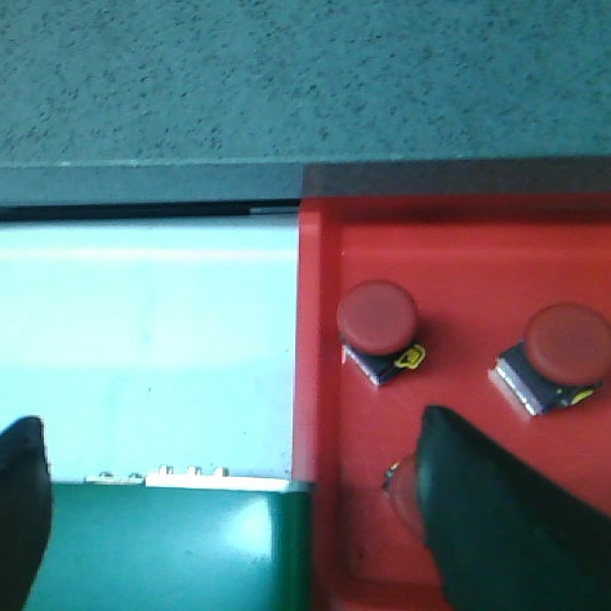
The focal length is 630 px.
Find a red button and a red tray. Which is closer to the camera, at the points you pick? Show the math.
Red button: at (570, 339), depth ≈ 28.4 cm
Red tray: at (481, 262), depth ≈ 37.7 cm
Comparison: 28.4 < 37.7
Closer: red button
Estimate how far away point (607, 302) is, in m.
0.356
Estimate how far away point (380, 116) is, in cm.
32.1
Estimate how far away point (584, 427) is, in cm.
33.7
